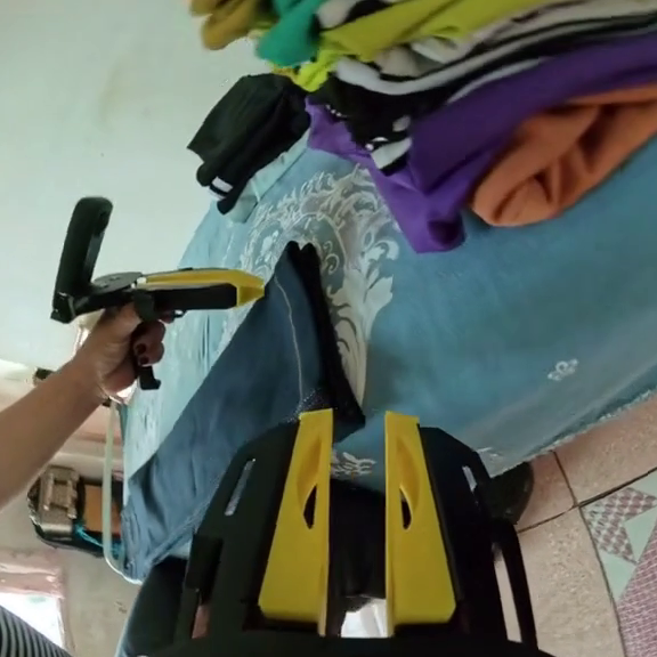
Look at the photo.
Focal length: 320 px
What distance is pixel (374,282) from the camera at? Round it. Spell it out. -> twenty-six centimetres
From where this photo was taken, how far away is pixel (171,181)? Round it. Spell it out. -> ninety-nine centimetres
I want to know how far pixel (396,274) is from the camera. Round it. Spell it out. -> twenty-five centimetres
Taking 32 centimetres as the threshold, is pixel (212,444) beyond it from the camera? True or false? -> true
